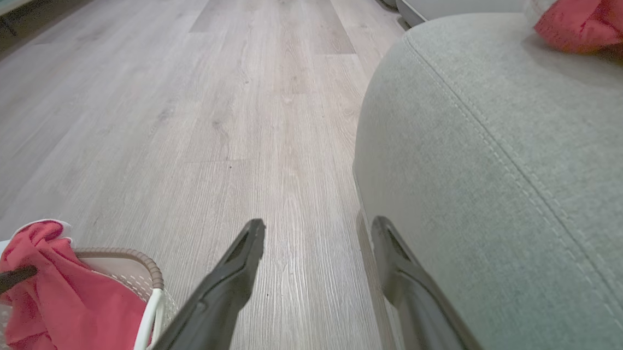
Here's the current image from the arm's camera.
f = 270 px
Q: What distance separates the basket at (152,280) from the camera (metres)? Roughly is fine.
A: around 0.31 metres
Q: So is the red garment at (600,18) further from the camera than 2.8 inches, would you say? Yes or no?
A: yes
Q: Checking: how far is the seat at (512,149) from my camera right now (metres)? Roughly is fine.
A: around 0.17 metres
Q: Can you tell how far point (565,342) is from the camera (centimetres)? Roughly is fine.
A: around 12 centimetres
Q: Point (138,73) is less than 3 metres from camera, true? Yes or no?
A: yes
